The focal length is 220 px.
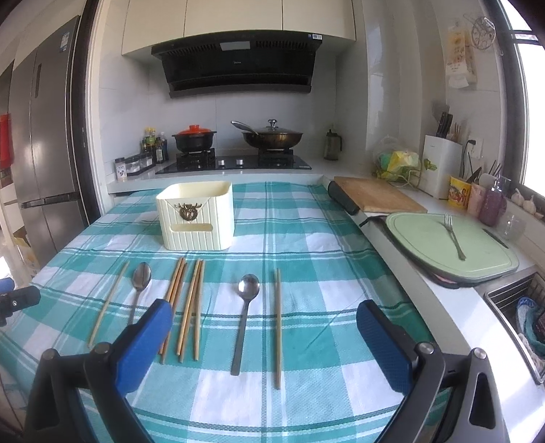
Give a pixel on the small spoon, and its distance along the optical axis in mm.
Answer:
[246, 317], 310 mm

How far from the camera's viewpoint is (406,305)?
1.030ft

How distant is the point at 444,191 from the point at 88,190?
1.587 meters

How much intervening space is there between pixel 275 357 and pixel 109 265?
16.38 inches

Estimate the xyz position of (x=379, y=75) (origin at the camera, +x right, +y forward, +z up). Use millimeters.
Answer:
(511, 807, 698)

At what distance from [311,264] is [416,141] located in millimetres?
793

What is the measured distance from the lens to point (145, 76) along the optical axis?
1.085 m

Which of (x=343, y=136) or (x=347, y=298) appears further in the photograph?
(x=343, y=136)

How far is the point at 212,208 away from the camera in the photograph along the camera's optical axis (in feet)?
1.432

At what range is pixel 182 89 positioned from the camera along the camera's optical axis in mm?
1132

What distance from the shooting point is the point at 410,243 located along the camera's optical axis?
1.205ft

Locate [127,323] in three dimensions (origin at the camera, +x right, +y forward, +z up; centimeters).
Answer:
(-22.8, 27.1, -15.8)

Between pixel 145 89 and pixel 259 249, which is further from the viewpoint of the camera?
pixel 145 89

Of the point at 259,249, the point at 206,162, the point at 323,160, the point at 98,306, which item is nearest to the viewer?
the point at 98,306

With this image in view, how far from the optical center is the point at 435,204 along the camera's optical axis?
2.160ft

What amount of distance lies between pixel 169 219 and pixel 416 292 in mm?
494

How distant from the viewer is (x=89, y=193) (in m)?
0.807

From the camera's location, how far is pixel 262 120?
4.404ft
